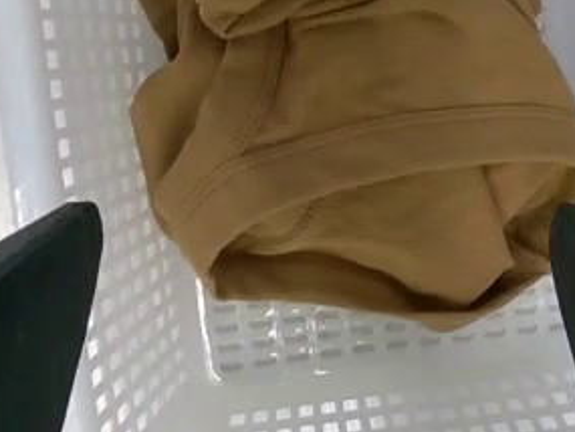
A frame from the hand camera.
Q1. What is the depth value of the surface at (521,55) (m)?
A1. Approximately 0.305 metres.

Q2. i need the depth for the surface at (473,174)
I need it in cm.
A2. Roughly 31.6 centimetres from the viewpoint.

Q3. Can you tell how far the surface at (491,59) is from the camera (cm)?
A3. Somewhere near 30.0 centimetres.

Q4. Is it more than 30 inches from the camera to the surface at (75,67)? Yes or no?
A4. No

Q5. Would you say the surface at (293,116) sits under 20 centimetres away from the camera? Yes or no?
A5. No

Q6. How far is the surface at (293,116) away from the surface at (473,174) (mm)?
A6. About 77 millimetres, straight-line.

